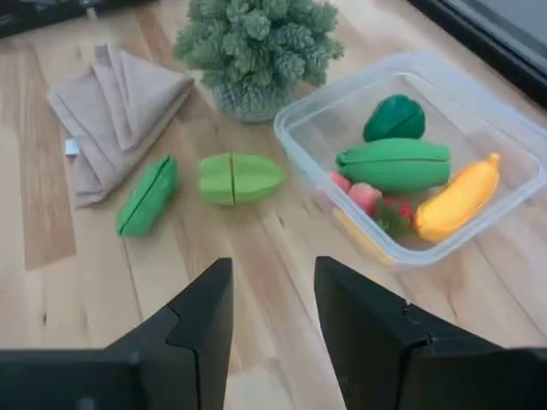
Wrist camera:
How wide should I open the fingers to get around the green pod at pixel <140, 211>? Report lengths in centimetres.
3.0cm
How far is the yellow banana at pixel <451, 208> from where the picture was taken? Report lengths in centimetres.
28.8cm
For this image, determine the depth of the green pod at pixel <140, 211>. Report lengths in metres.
0.319m
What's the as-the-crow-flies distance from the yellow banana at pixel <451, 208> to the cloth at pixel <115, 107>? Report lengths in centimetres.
34.1cm
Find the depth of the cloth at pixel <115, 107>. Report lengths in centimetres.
40.3cm
